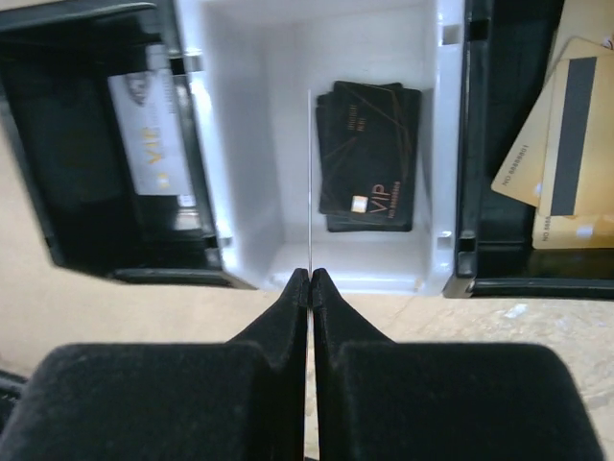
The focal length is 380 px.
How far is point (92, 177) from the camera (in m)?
0.259
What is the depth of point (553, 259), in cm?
22.2
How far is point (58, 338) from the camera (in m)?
0.382
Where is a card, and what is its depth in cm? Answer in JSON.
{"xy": [578, 167], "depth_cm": 20.9}
